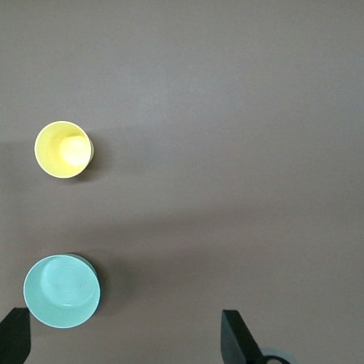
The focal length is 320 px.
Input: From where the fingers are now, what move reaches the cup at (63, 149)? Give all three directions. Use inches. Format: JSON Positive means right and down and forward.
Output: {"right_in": -4.8, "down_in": -3.9, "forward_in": 14.0}
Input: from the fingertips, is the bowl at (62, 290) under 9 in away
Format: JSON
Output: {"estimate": false}
